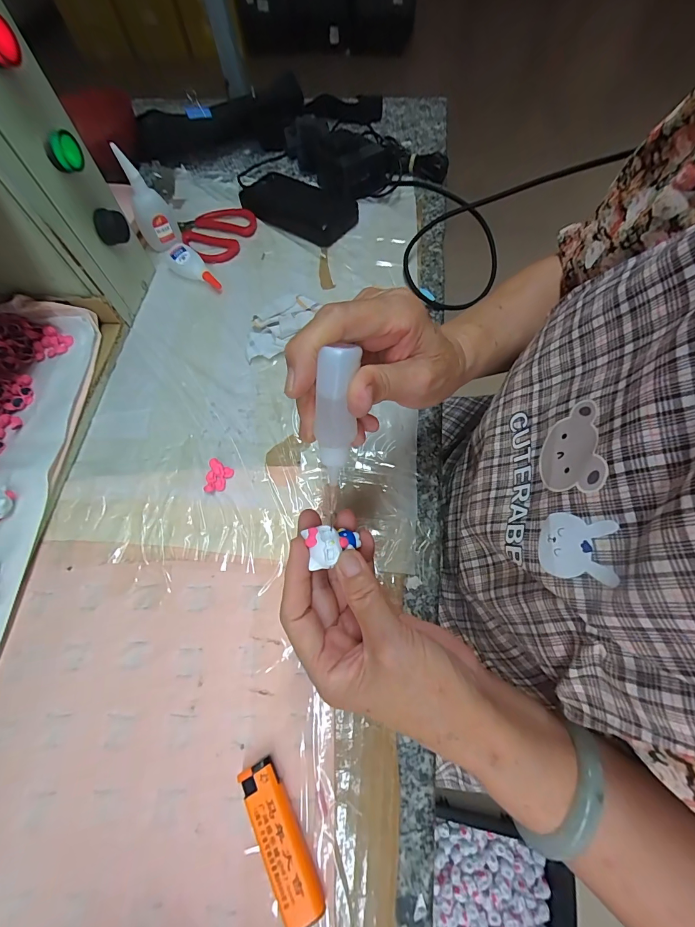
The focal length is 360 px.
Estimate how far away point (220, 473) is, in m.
0.325
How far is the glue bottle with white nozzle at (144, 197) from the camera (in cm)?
43.4
